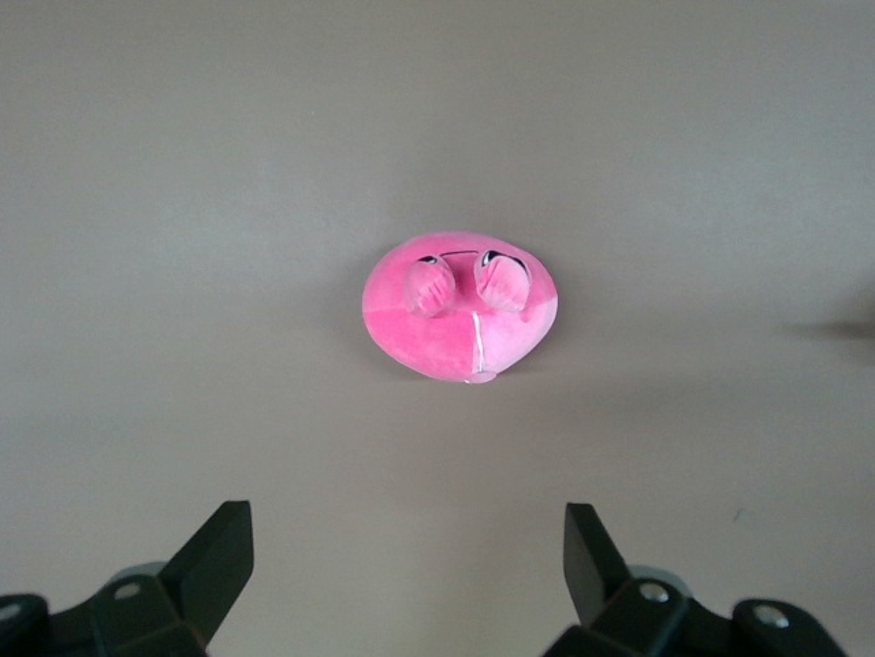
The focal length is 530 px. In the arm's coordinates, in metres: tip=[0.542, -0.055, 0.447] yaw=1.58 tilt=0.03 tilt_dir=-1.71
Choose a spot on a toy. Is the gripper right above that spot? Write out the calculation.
Toy: at (457, 304)
Spot straight below the gripper: (442, 370)
Error right in the picture ~ 0.016 m
Error up in the picture ~ 0.063 m
Picture right, in the arm's axes = (cos(yaw), sin(yaw)) = (cos(1.58), sin(1.58)) = (-0.009, 1.000)
Picture up, in the arm's axes = (-sin(yaw), cos(yaw)) = (-1.000, -0.009)
Move = error right * picture right + error up * picture up = 0.016 * (-0.009, 1.000) + 0.063 * (-1.000, -0.009) = (-0.063, 0.015) m
Target = tip + move = (0.542, -0.055) + (-0.063, 0.015) = (0.479, -0.040) m
Distance to move = sqrt((-0.063)**2 + 0.015**2) = 0.065 m
Lined up (within 0.02 m)? 0.065 >= 0.02, so no
